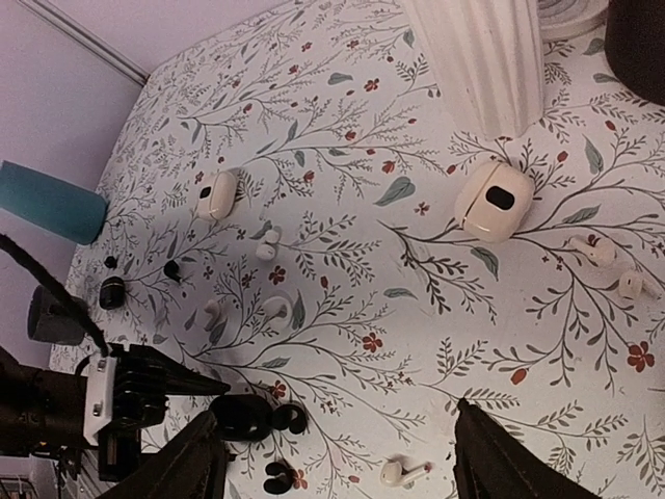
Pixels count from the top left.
If this image had been mistakenly mirrored left-to-right, on which side of the black earbud at (289, 416) would the white earbud at (393, 477) appear, right or left?
=> left
If the image were rotated 90 degrees clockwise, would the white earbud at (393, 477) be below or above the black earbud at (289, 416)?
=> below
